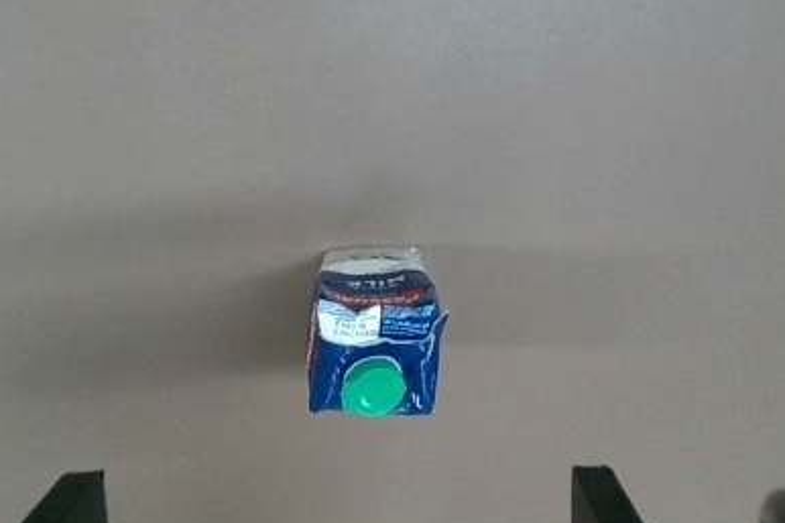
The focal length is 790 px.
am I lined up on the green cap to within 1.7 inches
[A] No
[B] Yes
A

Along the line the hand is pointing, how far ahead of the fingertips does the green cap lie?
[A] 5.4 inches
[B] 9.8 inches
B

